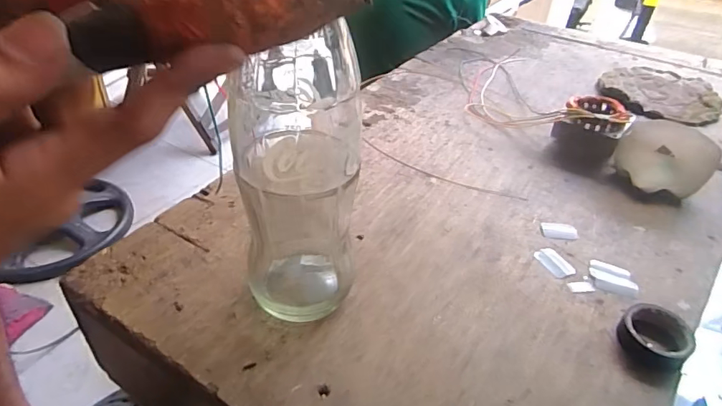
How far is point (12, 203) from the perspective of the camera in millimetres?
162

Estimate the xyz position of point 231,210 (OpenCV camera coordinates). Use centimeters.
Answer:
(-12.4, 0.7, 44.7)

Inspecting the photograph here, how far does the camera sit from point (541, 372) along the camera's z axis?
12.81 inches

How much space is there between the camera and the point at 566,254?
1.390 ft

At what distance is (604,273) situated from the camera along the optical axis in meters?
0.405

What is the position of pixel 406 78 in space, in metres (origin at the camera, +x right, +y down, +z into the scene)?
(0.072, -0.195, 0.724)

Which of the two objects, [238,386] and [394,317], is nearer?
[238,386]

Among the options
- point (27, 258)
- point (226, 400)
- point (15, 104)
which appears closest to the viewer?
point (15, 104)

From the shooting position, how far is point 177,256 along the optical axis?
39.6cm

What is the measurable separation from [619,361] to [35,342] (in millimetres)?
1177

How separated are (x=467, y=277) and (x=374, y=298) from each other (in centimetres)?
8.3

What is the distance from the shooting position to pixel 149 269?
1.259ft

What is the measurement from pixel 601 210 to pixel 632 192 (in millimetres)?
58

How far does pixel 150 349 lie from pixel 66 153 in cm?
20.5

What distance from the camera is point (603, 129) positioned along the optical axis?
1.752 feet

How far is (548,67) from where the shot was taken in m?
0.793

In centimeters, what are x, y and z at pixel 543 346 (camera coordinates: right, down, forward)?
(13.5, 10.6, 34.3)

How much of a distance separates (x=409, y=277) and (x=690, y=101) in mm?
585

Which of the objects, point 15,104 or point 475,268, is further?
point 475,268

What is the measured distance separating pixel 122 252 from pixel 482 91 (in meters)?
0.528

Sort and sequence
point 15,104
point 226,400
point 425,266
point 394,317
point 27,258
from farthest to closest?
point 27,258 > point 425,266 > point 394,317 > point 226,400 > point 15,104

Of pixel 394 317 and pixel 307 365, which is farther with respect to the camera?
pixel 394 317

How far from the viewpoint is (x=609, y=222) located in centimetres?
46.2
